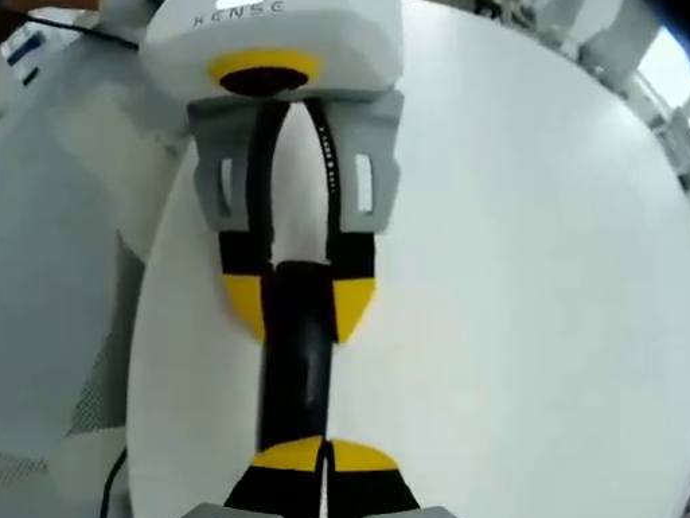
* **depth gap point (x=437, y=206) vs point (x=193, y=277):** 3.1 cm
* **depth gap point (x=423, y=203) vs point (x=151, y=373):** 5.7 cm
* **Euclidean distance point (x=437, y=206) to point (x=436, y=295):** 6.8 cm
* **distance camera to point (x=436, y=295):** 18.0 cm
